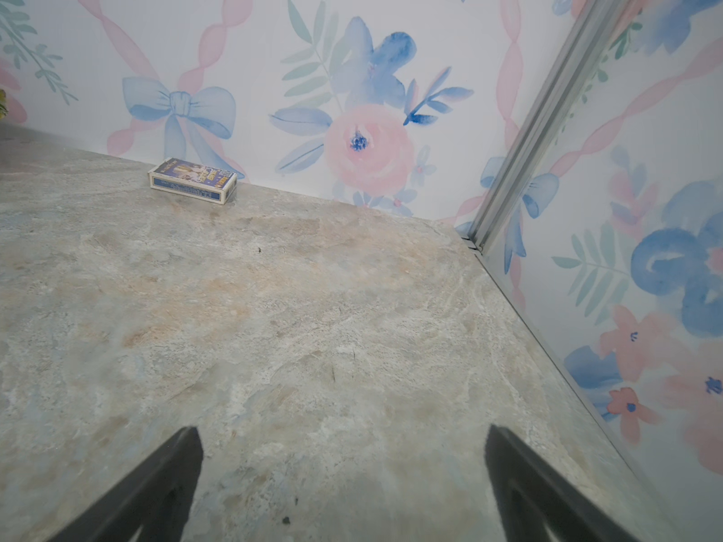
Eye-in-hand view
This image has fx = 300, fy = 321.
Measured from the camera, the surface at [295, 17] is 37cm away.
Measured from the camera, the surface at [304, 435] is 19cm away.
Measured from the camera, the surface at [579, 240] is 41cm away.
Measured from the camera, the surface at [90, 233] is 27cm away.
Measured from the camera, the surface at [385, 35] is 40cm away.
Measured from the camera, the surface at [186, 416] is 18cm away.
